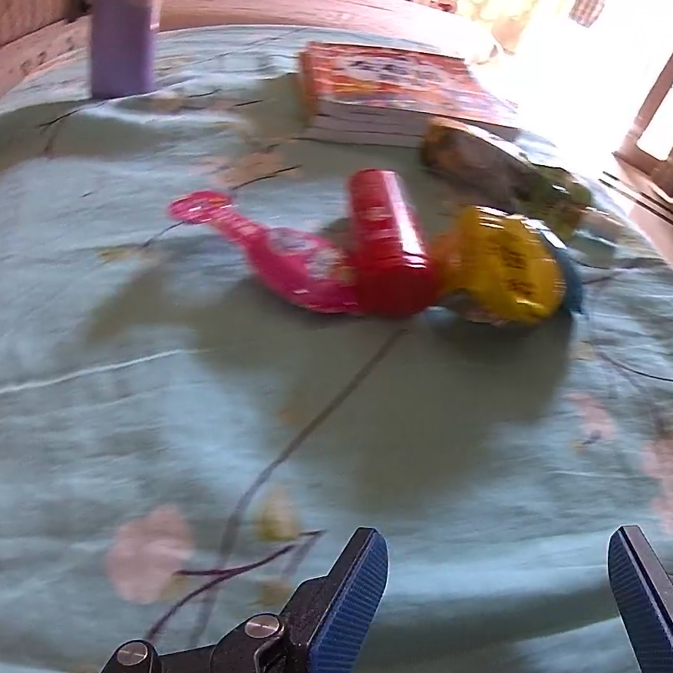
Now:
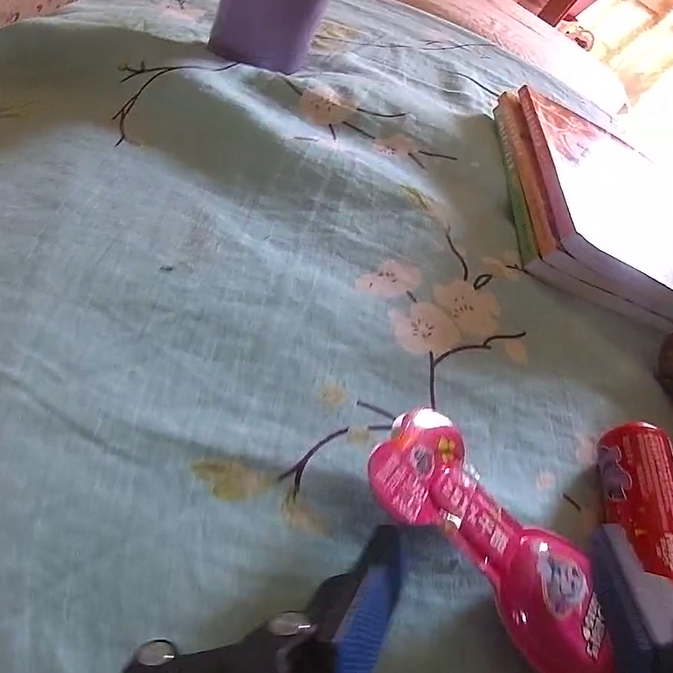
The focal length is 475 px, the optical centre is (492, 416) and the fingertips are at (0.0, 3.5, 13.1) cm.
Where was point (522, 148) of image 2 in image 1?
[305, 77]
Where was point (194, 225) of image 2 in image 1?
[97, 176]
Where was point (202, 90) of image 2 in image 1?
[90, 118]
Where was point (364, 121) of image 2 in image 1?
[194, 101]
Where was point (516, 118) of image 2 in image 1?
[303, 63]
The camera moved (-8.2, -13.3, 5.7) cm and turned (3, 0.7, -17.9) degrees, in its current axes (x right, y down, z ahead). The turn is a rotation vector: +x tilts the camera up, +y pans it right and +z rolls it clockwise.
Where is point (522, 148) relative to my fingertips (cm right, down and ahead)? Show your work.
Match in image 1: (305, 77)
Lens distortion: too large to triangulate
Depth by eye ≈ 23.8 cm
Right of the camera ≈ 1.7 cm
Down from the camera ≈ -15.1 cm
Offset = (right, down, depth) − fingertips = (1.7, -15.1, 23.8) − (0.0, 3.5, 13.1) = (1.7, -18.6, 10.7) cm
Between the fingers? no
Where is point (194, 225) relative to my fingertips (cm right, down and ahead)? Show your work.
Match in image 1: (97, 176)
Lens distortion: too large to triangulate
Depth by eye ≈ 12.9 cm
Right of the camera ≈ -10.2 cm
Down from the camera ≈ -6.5 cm
Offset = (right, down, depth) − fingertips = (-10.2, -6.5, 12.9) − (0.0, 3.5, 13.1) = (-10.2, -10.0, -0.2) cm
Between the fingers? no
